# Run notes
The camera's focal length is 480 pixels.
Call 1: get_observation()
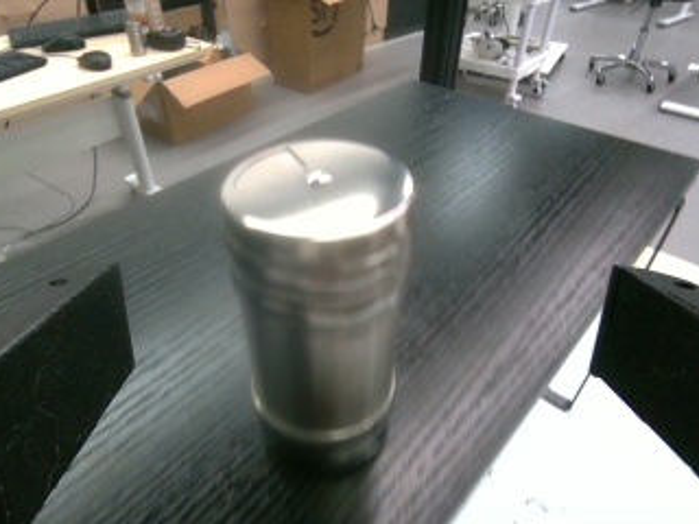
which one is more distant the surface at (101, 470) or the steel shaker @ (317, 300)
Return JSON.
{"estimate": "surface at (101, 470)"}
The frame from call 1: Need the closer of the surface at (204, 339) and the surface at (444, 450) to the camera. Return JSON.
{"estimate": "surface at (444, 450)"}
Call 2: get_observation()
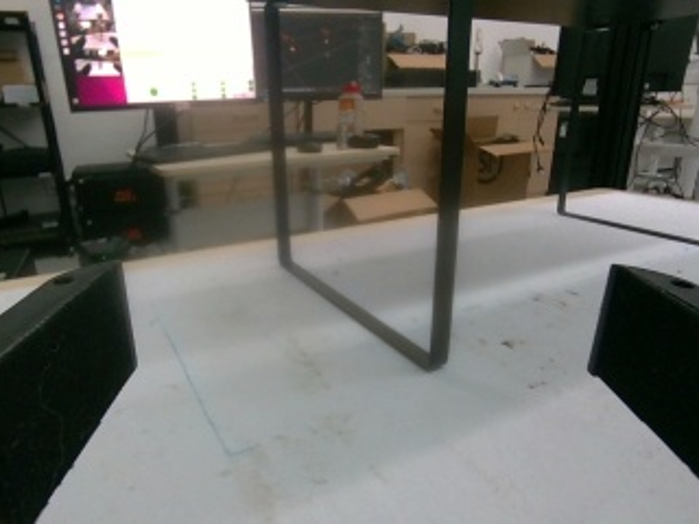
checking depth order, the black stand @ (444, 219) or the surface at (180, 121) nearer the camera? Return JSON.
{"estimate": "black stand @ (444, 219)"}
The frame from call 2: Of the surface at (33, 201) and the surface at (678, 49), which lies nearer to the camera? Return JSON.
{"estimate": "surface at (678, 49)"}
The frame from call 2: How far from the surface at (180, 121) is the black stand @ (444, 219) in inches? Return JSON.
{"estimate_in": 96.8}
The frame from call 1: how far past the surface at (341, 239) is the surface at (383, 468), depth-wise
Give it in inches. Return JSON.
{"estimate_in": 1.9}
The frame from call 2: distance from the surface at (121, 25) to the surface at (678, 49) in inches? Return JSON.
{"estimate_in": 86.8}
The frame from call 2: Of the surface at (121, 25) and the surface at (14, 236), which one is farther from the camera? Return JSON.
{"estimate": "surface at (14, 236)"}
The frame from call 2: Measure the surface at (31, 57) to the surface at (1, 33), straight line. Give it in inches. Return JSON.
{"estimate_in": 16.7}
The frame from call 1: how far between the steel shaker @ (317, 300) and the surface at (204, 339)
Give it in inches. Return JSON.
{"estimate_in": 3.6}
